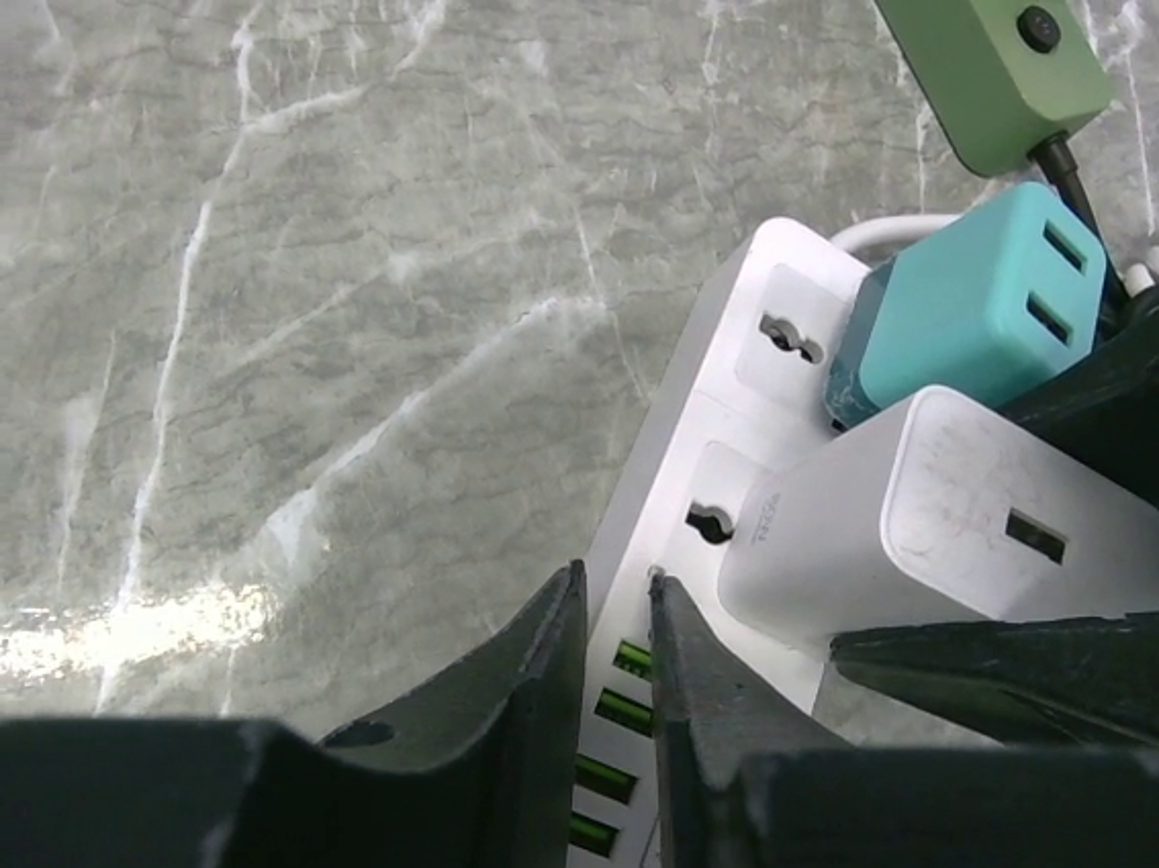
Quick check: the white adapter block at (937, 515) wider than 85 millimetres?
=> no
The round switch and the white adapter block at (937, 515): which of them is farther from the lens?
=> the round switch
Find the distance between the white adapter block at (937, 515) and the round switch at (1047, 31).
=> 219 millimetres
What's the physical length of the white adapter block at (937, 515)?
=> 67 millimetres
